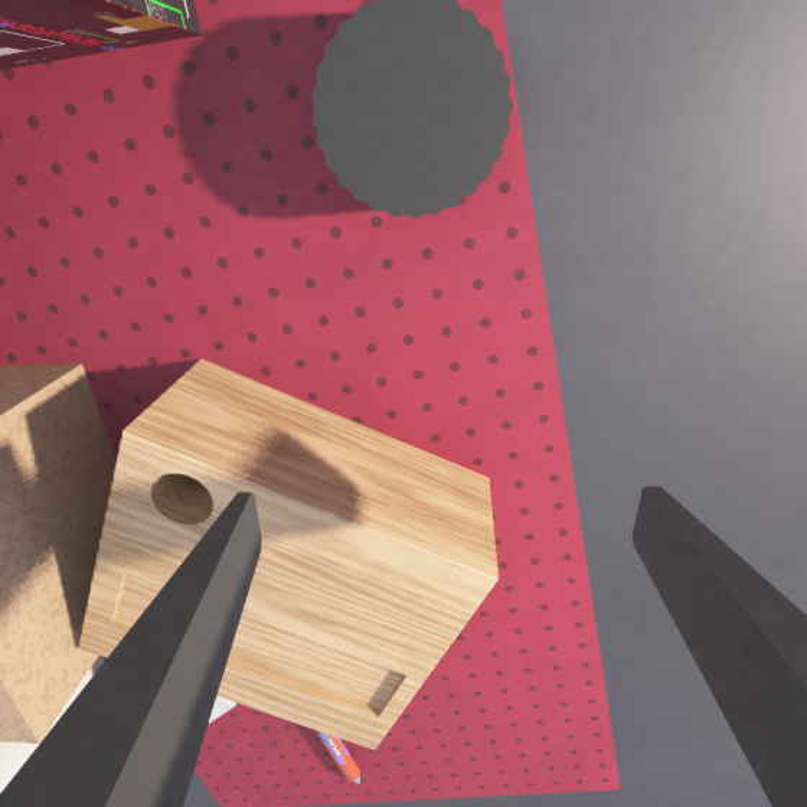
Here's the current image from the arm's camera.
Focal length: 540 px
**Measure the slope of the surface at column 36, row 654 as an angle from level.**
90°

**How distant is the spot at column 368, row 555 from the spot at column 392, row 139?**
116 mm

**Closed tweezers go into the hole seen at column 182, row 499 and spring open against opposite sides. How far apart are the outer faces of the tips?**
19 mm

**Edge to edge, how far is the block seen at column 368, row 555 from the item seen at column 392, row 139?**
78 mm

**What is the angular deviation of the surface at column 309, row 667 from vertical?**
90°

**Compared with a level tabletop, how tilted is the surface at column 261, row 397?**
90°

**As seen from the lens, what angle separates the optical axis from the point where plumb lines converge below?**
28°

